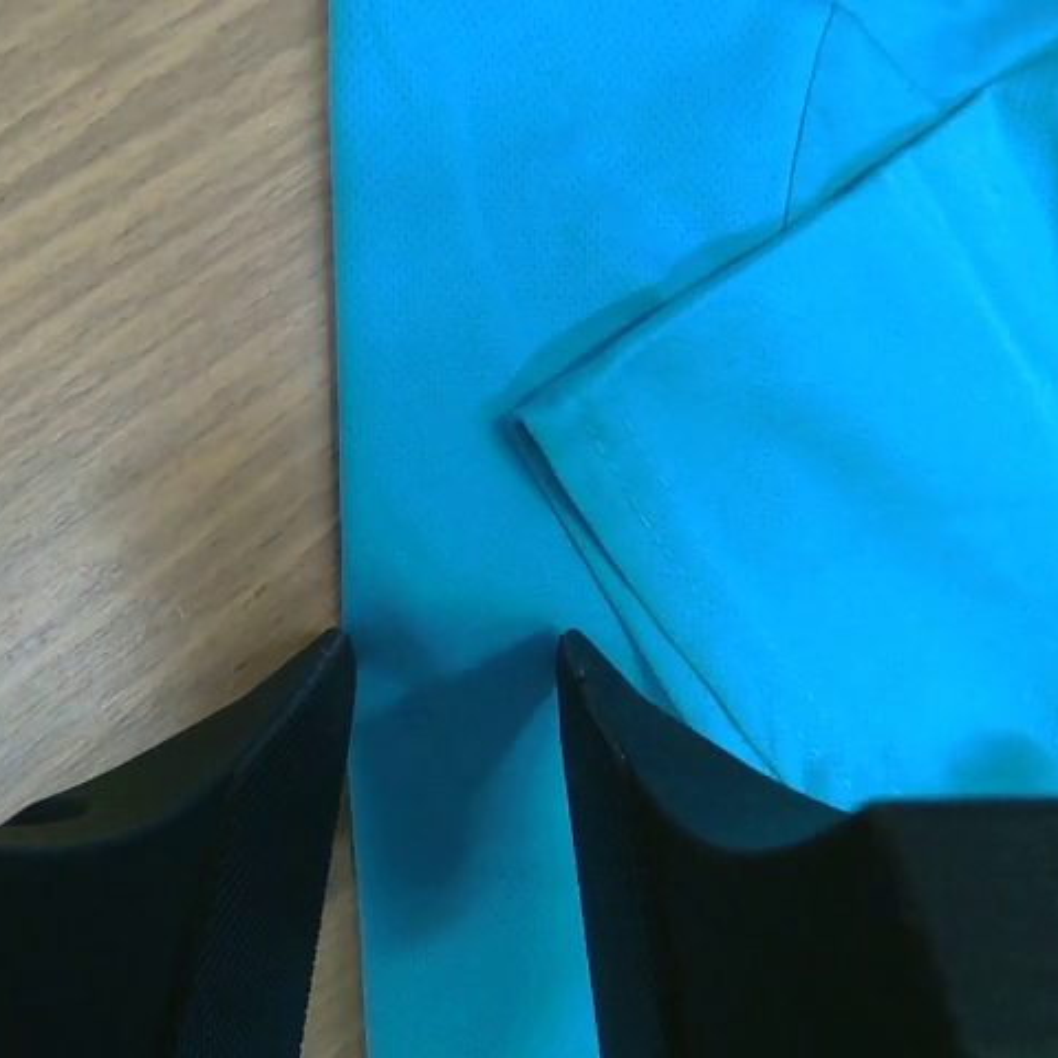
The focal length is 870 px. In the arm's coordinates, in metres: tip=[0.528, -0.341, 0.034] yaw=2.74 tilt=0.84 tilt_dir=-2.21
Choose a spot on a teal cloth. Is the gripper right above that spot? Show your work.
Teal cloth: at (761, 336)
Going straight down, the gripper lands at: (446, 645)
Gap right in the picture ~ 0.059 m
Gap up in the picture ~ 0.056 m
Picture right, in the arm's axes = (cos(yaw), sin(yaw)) = (cos(2.74), sin(2.74)) = (-0.920, 0.391)
Picture up, in the arm's axes = (-sin(yaw), cos(yaw)) = (-0.391, -0.920)
Move = gap right * picture right + gap up * picture up = 0.059 * (-0.920, 0.391) + 0.056 * (-0.391, -0.920) = (-0.076, -0.028) m
Goal = tip + move = (0.528, -0.341) + (-0.076, -0.028) = (0.452, -0.369) m
Distance to move = sqrt((-0.076)**2 + (-0.028)**2) = 0.081 m
Lined up (within 0.02 m)? 0.081 >= 0.02, so no
